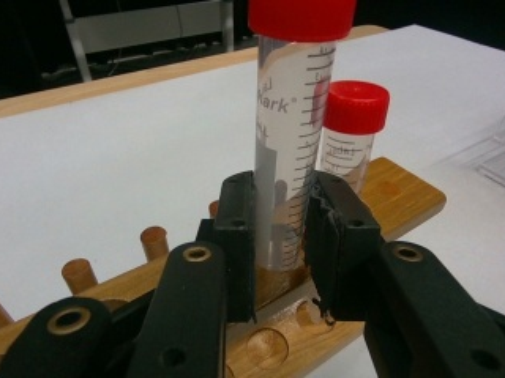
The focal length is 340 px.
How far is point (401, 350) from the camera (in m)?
0.062
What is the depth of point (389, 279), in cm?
6.4
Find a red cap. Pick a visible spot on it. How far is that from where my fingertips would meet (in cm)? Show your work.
Where the fingertips would meet: pixel (278, 212), depth ≈ 11.4 cm
Red cap: pixel (289, 19), depth ≈ 6.2 cm
Forward = object depth - fingertip depth = 6.2 - 11.4 = -5.2 cm
Right of the fingertips ≈ -0.2 cm
Down from the fingertips ≈ -3.9 cm
Distance = √(forward² + right² + down²) = √((-5.2)² + (-0.2)² + (-3.9)²) = 6.5 cm
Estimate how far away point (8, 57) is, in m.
1.411
